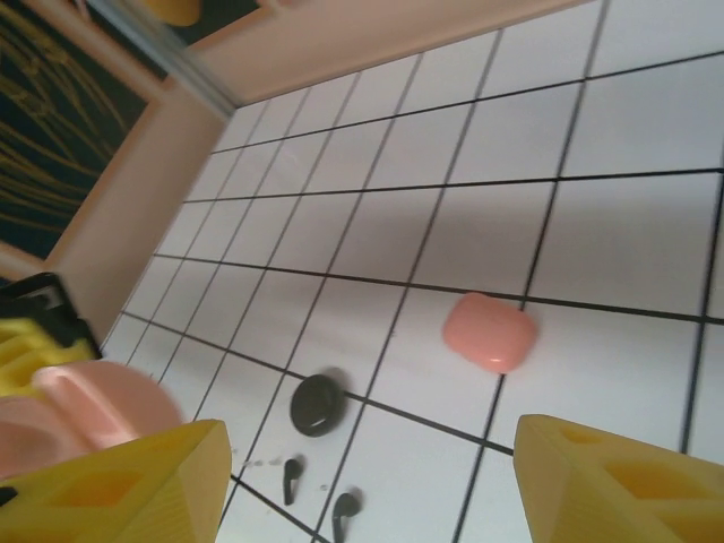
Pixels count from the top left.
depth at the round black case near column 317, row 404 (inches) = 13.7
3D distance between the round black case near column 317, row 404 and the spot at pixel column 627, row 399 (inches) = 8.3
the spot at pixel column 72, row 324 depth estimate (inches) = 7.2
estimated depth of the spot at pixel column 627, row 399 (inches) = 9.6
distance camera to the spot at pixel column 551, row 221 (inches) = 12.8
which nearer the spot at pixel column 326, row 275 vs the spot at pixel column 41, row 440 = spot at pixel column 41, row 440
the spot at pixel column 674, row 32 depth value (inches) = 13.3
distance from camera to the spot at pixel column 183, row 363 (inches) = 20.3
